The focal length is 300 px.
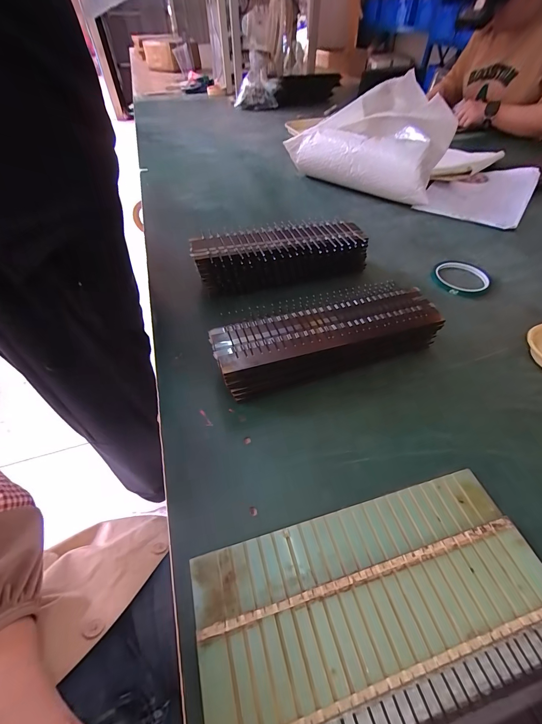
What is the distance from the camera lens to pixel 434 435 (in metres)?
0.32

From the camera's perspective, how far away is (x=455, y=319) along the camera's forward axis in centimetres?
44.8

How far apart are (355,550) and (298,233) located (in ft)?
1.41

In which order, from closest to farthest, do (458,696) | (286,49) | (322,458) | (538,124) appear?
(458,696) → (322,458) → (538,124) → (286,49)

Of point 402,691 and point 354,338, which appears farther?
point 354,338

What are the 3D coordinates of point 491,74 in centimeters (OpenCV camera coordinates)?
(71.8, -93.5, 99.1)

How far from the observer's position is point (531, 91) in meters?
0.91

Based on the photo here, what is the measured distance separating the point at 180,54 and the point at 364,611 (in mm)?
2637

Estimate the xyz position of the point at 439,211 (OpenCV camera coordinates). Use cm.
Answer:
(38.0, -34.1, 68.8)

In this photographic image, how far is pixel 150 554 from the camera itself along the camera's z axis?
1.235 feet

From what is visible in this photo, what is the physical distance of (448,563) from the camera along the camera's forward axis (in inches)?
9.51

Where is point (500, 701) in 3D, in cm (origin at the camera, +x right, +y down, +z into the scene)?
(14.6, 21.5, 19.3)

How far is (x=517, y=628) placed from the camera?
0.708 feet

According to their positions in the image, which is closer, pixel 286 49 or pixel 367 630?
pixel 367 630

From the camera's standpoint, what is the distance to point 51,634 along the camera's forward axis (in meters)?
0.29

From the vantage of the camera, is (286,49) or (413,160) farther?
(286,49)

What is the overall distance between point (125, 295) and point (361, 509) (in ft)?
1.43

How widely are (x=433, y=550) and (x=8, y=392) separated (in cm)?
156.1

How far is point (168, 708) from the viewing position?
0.995ft

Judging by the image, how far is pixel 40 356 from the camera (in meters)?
0.39

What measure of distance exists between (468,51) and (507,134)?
1.169 feet

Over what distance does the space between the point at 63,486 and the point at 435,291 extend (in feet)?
4.00

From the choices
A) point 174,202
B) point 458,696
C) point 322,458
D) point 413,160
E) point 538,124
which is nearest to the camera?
point 458,696
